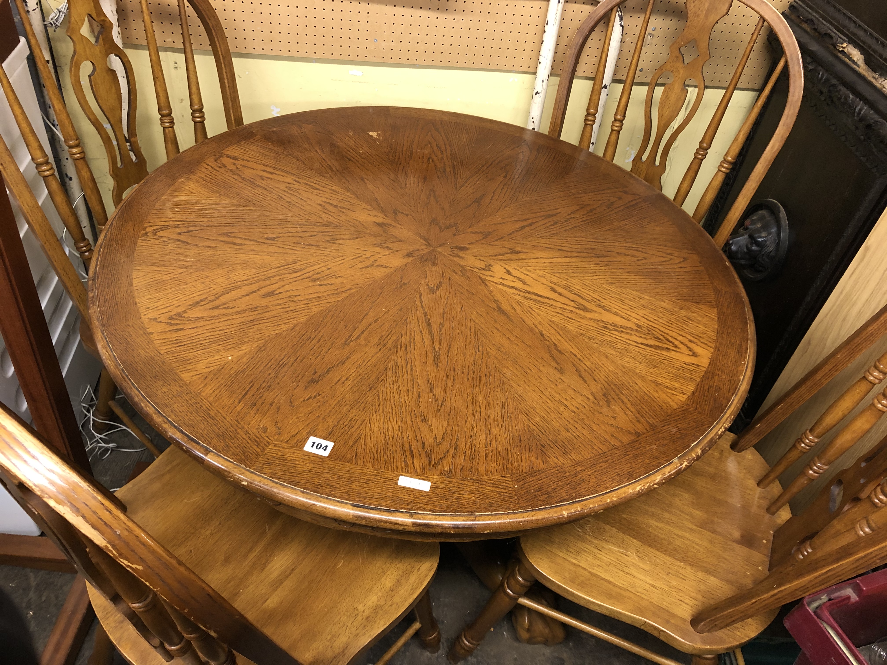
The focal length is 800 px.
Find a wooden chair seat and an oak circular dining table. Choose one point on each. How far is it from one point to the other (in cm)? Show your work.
Wooden chair seat: at (670, 550), depth ≈ 122.4 cm
Oak circular dining table: at (420, 320), depth ≈ 117.6 cm
Offset in the image plane ≈ 52.0 cm
Depth offset = 122.4 - 117.6 = 4.8 cm
Total distance = √(offset in the image plane² + depth offset²) = √(52.0² + 4.8²) = 52.2 cm
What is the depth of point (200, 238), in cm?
124.8
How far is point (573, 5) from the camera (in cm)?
167.7
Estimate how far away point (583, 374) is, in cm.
112.6
